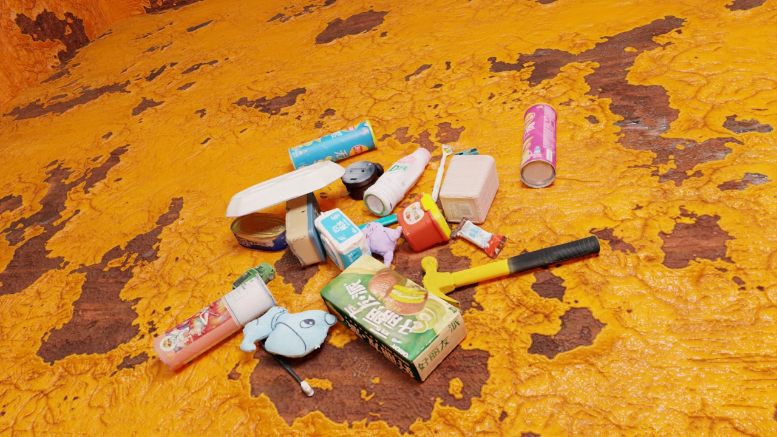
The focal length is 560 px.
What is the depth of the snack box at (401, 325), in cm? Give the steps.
Edges: (343, 270), (449, 353)
Real span: about 22.1 cm
Span in pixels = sqrt((449 - 343)^2 + (353 - 270)^2) = 135 px
Distance = focal length * real span / span in pixels = 560 * 22.1 / 135 = 91.7 cm
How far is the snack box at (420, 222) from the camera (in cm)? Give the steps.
Edges: (419, 194), (445, 241)
Real span: about 10.2 cm
Span in pixels = sqrt((445 - 419)^2 + (241 - 194)^2) = 54 px
Distance = focal length * real span / span in pixels = 560 * 10.2 / 54 = 105.8 cm
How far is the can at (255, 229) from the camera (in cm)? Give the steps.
Edges: (230, 228), (285, 231)
Real span: about 11.9 cm
Span in pixels = sqrt((285 - 230)^2 + (231 - 228)^2) = 55 px
Distance = focal length * real span / span in pixels = 560 * 11.9 / 55 = 121.2 cm
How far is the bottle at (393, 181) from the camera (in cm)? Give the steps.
Edges: (369, 210), (428, 151)
Real span: about 18.1 cm
Span in pixels = sqrt((428 - 369)^2 + (210 - 151)^2) = 83 px
Distance = focal length * real span / span in pixels = 560 * 18.1 / 83 = 122.1 cm
